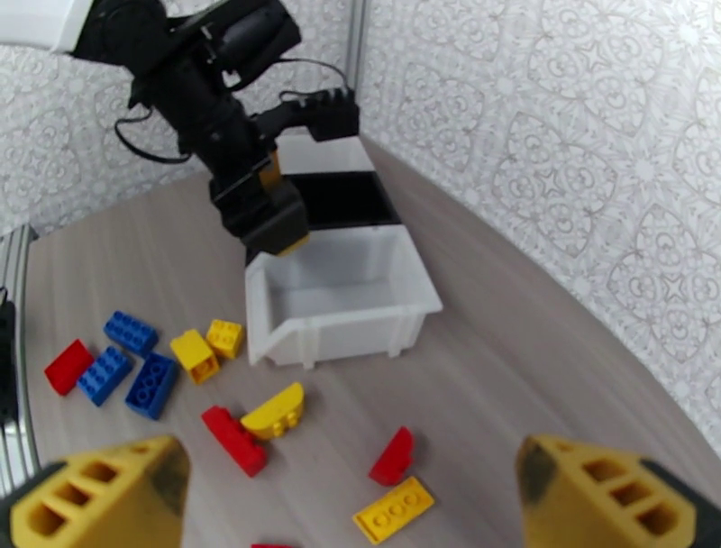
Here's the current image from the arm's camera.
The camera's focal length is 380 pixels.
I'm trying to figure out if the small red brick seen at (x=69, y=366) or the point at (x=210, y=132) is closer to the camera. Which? point at (x=210, y=132)
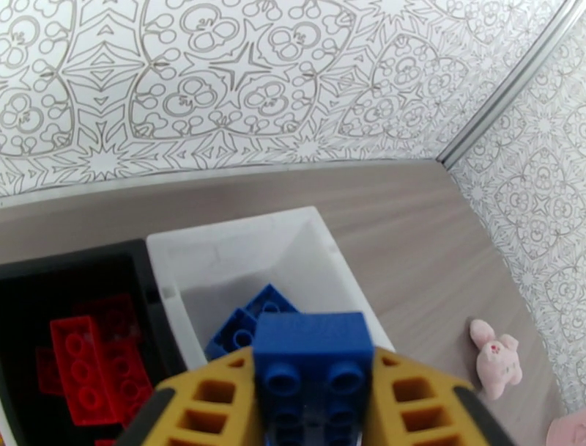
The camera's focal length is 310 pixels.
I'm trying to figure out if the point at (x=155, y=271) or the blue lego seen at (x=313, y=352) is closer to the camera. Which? blue lego seen at (x=313, y=352)
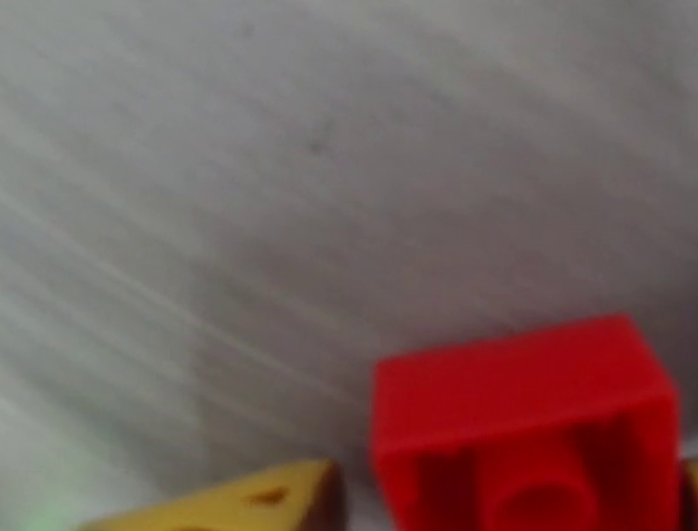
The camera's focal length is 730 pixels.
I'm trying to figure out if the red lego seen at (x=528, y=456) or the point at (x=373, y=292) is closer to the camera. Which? red lego seen at (x=528, y=456)
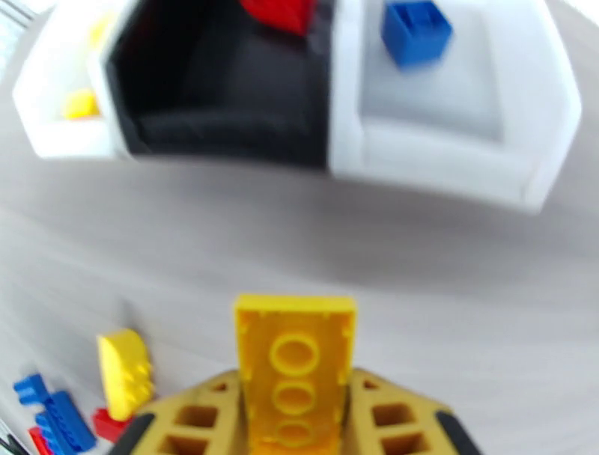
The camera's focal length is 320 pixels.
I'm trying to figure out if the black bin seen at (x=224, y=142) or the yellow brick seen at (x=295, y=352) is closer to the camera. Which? yellow brick
